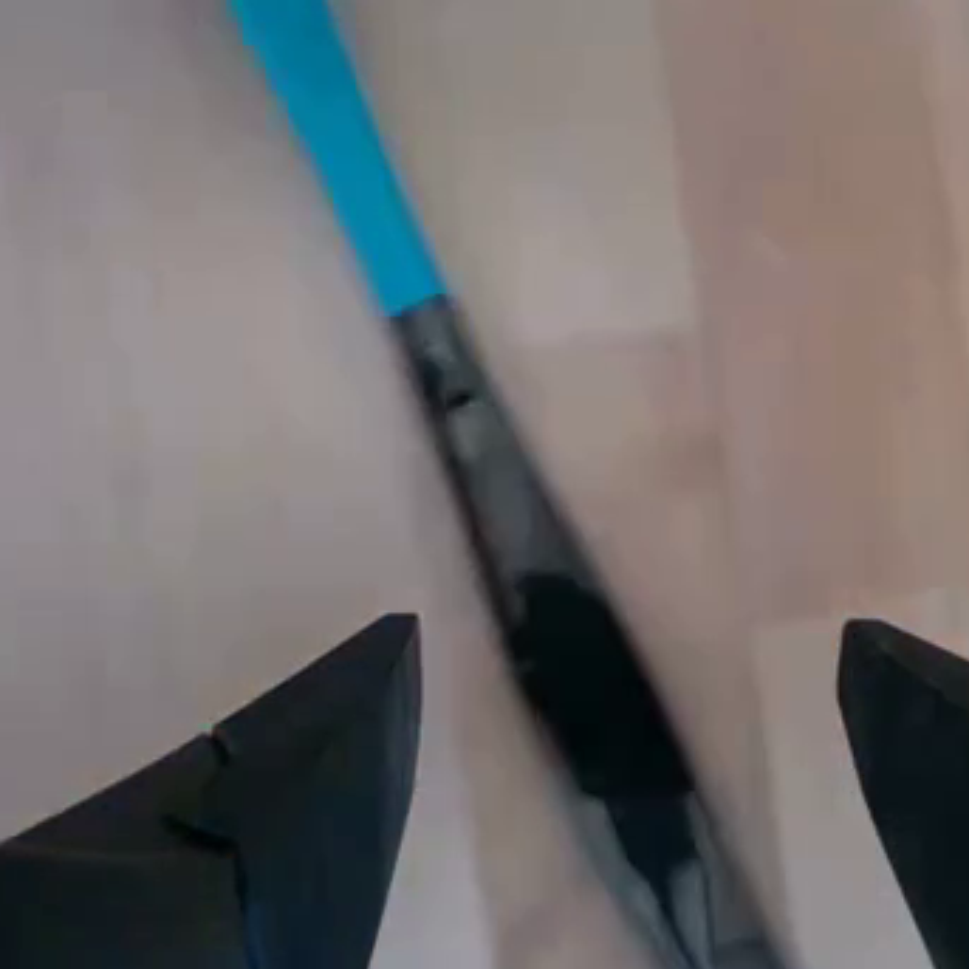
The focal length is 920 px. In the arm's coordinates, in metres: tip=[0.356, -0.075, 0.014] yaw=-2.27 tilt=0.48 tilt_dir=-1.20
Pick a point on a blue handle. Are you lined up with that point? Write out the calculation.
Blue handle: at (312, 72)
Spot straight below the gripper: (581, 640)
Error right in the picture ~ -0.040 m
Error up in the picture ~ 0.080 m
Picture right, in the arm's axes = (cos(yaw), sin(yaw)) = (cos(-2.27), sin(-2.27)) = (-0.644, -0.765)
Picture up, in the arm's axes = (-sin(yaw), cos(yaw)) = (0.765, -0.644)
Move = error right * picture right + error up * picture up = -0.040 * (-0.644, -0.765) + 0.080 * (0.765, -0.644) = (0.087, -0.021) m
New position = tip + move = (0.356, -0.075) + (0.087, -0.021) = (0.443, -0.096) m
Length of the move = sqrt(0.087**2 + (-0.021)**2) = 0.089 m
Lined up (within 0.02 m)? 0.089 >= 0.02, so no
